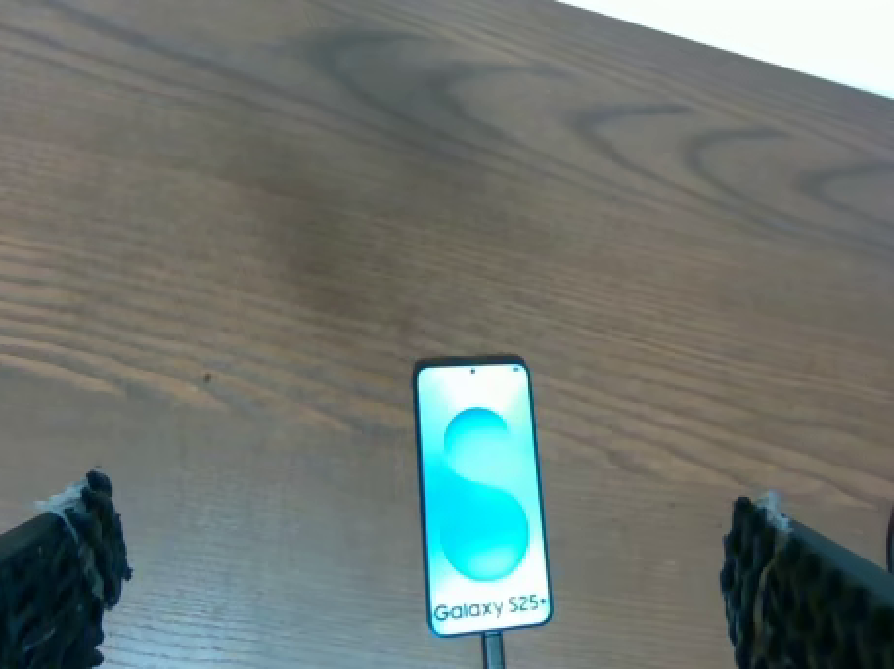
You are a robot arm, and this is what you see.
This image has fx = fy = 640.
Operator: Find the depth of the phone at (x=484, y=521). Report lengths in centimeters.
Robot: Around 38.1 centimeters.
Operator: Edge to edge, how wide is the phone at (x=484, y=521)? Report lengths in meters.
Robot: Around 0.074 meters.
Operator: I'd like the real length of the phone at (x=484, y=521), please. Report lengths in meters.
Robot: Around 0.160 meters.
